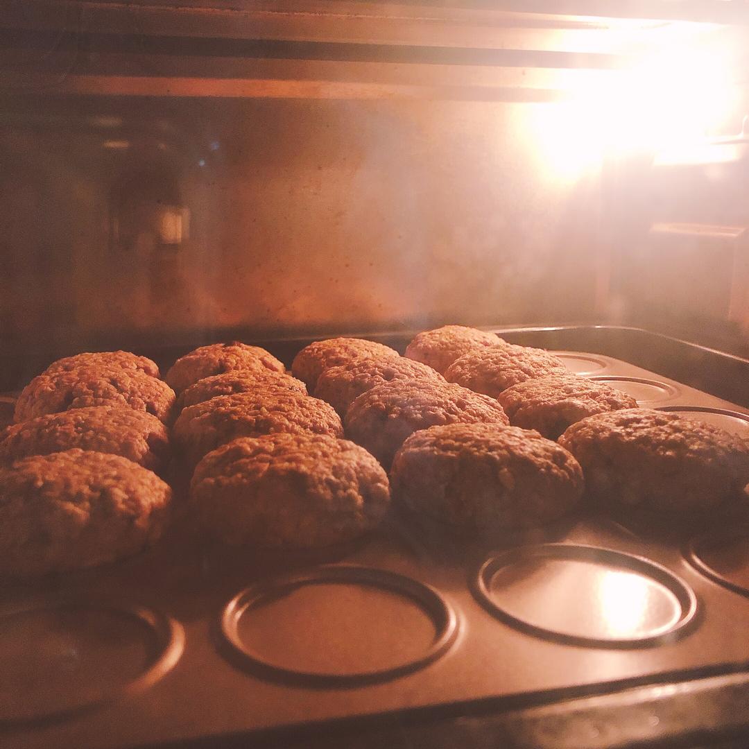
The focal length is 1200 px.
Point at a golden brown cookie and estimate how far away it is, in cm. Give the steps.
Pixel: (289, 492)
Endpoints: (190, 492), (388, 490)
Span in pixels = sqrt((388 - 190)**2 + (492 - 490)**2) = 198 px
Physical span ~ 6.4 cm
Depth = focal length * physical span / span in pixels = 1200 * 6.4 / 198 = 38.8 cm
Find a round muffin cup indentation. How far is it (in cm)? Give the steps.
Pixel: (348, 578)
Endpoints: (222, 630), (456, 618)
Span in pixels = sqrt((456 - 222)**2 + (630 - 618)**2) = 234 px
Physical span ~ 6.8 cm
Depth = focal length * physical span / span in pixels = 1200 * 6.8 / 234 = 34.9 cm
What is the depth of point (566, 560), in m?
0.385
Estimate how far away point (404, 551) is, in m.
0.388
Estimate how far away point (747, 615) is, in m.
0.349
